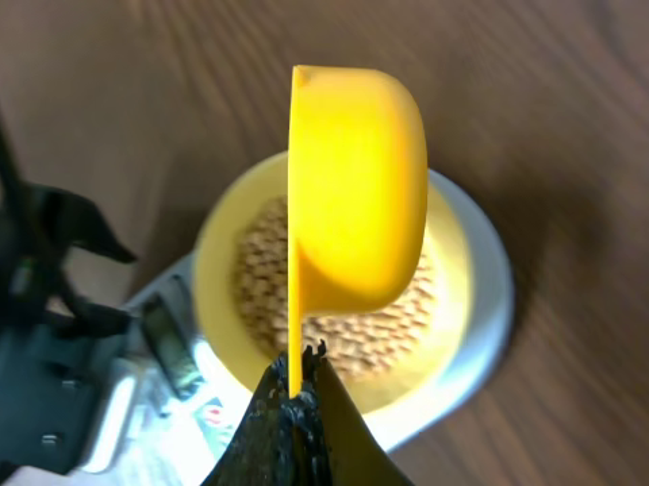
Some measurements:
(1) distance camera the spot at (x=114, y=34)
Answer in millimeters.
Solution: Its depth is about 343 mm.
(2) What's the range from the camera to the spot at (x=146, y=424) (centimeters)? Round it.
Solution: Its depth is about 26 cm.
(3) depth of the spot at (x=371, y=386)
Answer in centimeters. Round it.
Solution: Depth: 20 cm.
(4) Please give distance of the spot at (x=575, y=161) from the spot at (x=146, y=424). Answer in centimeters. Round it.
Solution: roughly 30 cm
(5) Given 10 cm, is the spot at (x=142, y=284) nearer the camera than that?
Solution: nope
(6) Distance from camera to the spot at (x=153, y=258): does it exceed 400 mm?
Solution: nope
